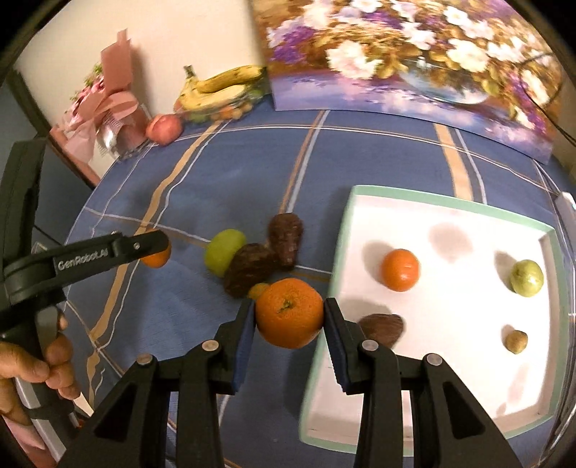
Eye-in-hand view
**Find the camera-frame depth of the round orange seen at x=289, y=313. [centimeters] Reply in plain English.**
The round orange seen at x=289, y=313 sits 10.3 cm from the camera.

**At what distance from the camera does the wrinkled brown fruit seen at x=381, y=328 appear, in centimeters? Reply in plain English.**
The camera is separated from the wrinkled brown fruit seen at x=381, y=328 by 14.0 cm.

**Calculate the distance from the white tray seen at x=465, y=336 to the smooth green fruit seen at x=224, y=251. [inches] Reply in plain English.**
In the real scene, the white tray seen at x=465, y=336 and the smooth green fruit seen at x=224, y=251 are separated by 9.5 in, point to point.

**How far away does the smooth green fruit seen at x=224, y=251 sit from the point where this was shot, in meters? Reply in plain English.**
The distance between the lens and the smooth green fruit seen at x=224, y=251 is 0.204 m.

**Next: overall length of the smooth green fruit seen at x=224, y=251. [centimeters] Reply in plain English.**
The overall length of the smooth green fruit seen at x=224, y=251 works out to 4.8 cm.

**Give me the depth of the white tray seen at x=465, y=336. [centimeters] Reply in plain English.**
The depth of the white tray seen at x=465, y=336 is 13.8 cm.

